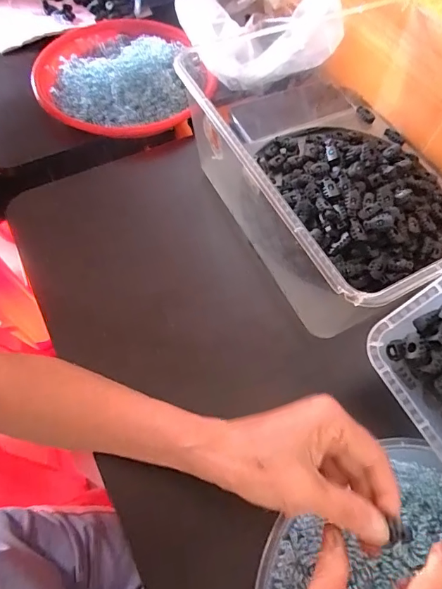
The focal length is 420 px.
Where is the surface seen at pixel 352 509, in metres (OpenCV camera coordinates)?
(0.074, 0.121, 0.251)

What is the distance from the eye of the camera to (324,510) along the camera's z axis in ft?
0.828

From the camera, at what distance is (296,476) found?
0.828ft

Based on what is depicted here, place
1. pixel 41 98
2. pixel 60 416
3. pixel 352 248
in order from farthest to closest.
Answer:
pixel 41 98 → pixel 352 248 → pixel 60 416

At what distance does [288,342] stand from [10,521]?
0.354 meters

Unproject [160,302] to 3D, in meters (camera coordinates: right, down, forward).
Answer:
(-0.061, 0.006, 0.425)

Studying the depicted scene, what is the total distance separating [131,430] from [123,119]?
384 millimetres

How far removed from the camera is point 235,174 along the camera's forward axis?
1.573ft

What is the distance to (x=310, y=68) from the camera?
53.8 cm

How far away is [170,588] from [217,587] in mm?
36

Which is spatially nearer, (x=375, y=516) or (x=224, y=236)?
(x=375, y=516)

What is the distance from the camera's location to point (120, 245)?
44.8cm

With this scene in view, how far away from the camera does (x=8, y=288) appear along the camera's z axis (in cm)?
97.2

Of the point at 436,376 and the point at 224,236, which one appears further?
the point at 224,236

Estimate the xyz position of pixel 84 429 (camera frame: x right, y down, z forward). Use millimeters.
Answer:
(-98, 96, 318)

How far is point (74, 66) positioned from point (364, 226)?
43.9cm

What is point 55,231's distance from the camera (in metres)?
0.444

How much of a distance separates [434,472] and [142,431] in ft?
0.774

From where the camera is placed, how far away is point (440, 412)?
31.9cm

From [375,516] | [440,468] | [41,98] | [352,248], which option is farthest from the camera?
[41,98]

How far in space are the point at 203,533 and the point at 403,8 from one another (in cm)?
57.7

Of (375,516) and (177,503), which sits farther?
(177,503)

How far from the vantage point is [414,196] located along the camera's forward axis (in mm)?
472
